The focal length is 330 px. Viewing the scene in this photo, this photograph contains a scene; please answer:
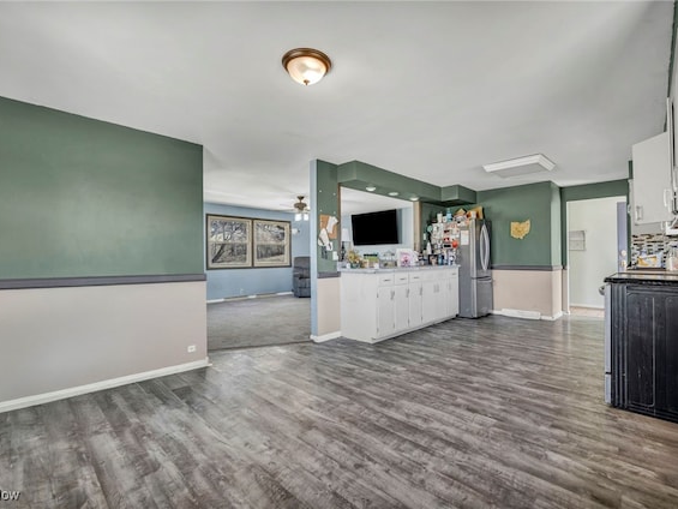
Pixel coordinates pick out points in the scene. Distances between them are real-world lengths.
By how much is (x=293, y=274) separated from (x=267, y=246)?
3.67 feet

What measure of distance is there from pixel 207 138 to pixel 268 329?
3002 millimetres

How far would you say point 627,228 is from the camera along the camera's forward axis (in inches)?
246

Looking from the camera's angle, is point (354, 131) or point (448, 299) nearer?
point (354, 131)

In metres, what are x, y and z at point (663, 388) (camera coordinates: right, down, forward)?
(2.26, 0.93, 2.29)

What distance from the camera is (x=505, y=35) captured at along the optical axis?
2010mm

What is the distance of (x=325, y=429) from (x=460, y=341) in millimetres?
2866

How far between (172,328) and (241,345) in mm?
1126

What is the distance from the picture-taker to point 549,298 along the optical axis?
19.6 feet

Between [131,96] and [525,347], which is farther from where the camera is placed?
[525,347]

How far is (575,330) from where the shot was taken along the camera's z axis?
200 inches

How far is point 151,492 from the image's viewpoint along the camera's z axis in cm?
162

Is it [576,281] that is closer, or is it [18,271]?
[18,271]

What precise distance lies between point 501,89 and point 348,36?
141 centimetres

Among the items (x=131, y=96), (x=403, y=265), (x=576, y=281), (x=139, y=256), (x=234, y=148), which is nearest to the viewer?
(x=131, y=96)

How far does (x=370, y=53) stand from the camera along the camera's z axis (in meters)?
2.16

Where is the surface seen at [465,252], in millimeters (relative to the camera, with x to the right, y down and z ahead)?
(2399, -34, 6232)

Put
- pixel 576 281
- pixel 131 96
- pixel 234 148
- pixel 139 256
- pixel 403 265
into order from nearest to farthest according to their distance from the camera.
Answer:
pixel 131 96, pixel 139 256, pixel 234 148, pixel 403 265, pixel 576 281

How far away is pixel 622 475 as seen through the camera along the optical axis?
5.61 ft

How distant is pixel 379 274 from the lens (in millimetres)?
4452

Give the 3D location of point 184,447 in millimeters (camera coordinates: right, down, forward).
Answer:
(-960, 1195, 2020)

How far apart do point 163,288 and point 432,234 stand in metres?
5.07

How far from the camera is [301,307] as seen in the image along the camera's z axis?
737 cm
